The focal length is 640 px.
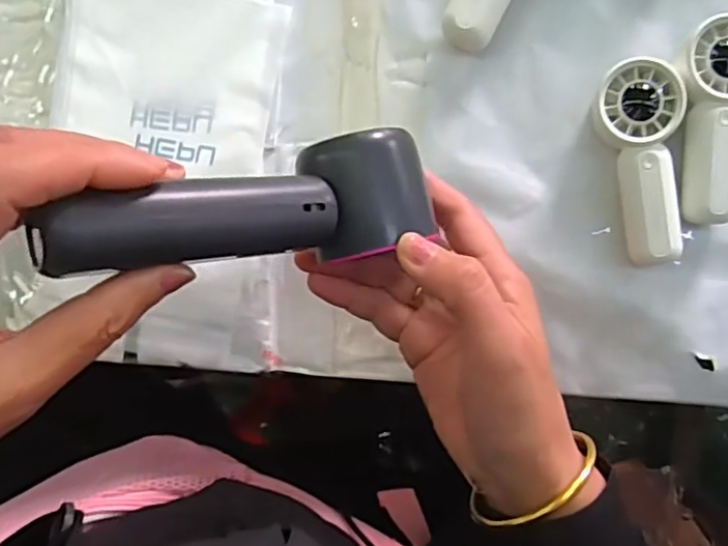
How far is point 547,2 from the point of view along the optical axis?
356 millimetres

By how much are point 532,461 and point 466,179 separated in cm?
16.4

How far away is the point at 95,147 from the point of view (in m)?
0.216

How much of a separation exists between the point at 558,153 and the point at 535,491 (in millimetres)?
190

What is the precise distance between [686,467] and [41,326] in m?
0.884

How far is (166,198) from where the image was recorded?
0.764ft

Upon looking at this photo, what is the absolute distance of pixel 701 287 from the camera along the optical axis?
0.342 metres

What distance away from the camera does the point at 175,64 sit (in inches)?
15.42

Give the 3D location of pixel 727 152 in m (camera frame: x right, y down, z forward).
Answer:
(0.196, -0.065, 0.313)

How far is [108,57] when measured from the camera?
0.400m

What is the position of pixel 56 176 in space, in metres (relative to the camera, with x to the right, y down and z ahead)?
(-0.088, -0.029, 0.207)

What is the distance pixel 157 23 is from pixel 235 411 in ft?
2.157

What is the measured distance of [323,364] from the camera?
0.383m

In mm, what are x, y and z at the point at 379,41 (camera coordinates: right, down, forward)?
(12, -136, 374)

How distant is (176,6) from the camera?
39.2cm

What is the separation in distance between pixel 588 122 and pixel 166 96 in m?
0.247

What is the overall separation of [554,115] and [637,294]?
0.115 meters

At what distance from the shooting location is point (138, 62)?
39.7 cm
